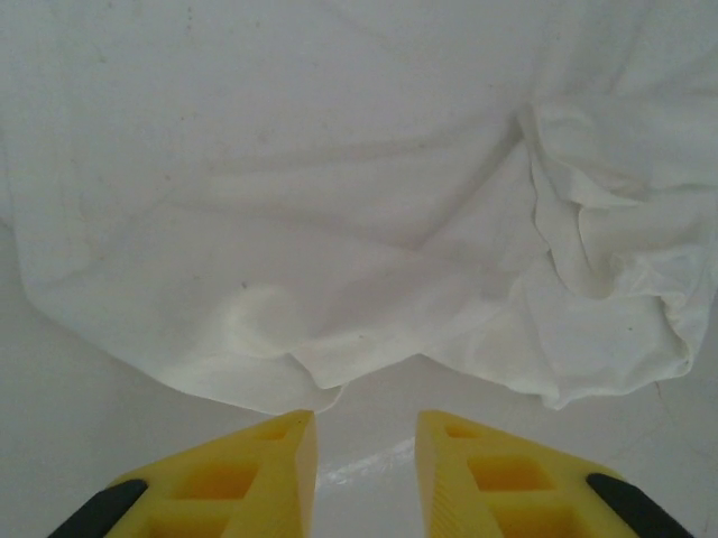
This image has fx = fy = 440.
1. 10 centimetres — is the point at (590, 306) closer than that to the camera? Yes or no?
no
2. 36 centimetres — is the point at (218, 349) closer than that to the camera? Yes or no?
yes
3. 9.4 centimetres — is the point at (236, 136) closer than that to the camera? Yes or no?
no
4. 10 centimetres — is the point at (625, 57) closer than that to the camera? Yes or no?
no
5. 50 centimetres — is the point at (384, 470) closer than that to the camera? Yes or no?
yes
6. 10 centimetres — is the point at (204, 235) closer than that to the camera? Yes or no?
no
